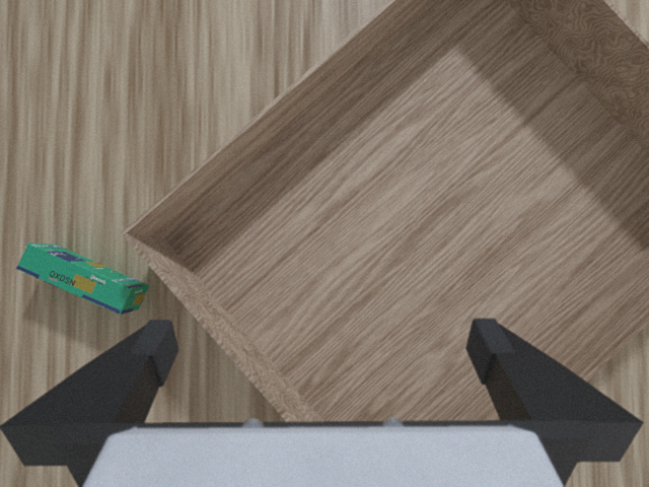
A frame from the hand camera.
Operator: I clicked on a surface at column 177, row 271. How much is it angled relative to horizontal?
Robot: Around 90°
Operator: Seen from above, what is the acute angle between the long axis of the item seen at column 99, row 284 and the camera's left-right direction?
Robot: Around 24°
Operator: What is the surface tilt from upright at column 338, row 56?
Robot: Around 1°
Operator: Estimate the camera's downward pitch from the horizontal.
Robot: Around 87°
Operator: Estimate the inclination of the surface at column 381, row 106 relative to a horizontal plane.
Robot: Around 0°
